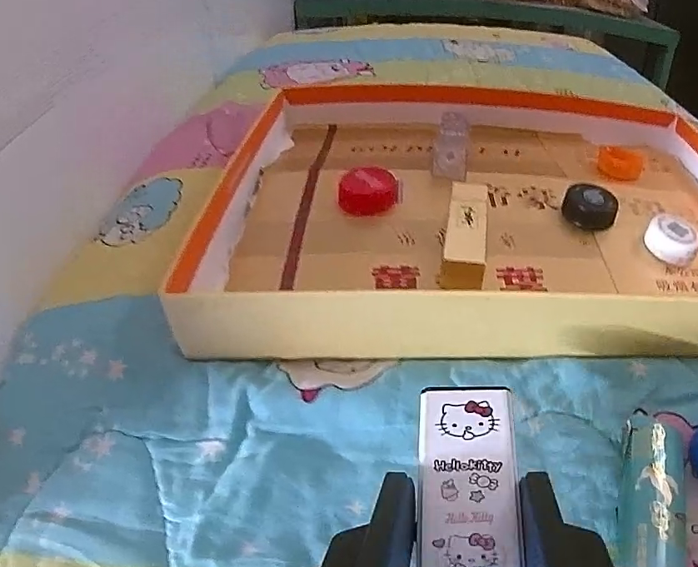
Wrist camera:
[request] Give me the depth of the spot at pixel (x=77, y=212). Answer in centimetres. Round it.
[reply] 29 centimetres
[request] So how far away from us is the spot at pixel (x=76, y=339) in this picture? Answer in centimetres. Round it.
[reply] 21 centimetres
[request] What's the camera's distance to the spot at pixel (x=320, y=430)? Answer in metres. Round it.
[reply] 0.16 metres
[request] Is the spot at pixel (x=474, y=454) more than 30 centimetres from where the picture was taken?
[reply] No
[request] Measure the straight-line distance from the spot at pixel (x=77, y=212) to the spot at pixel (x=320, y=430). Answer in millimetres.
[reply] 224 millimetres
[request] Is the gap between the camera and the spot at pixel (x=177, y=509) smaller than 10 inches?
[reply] Yes
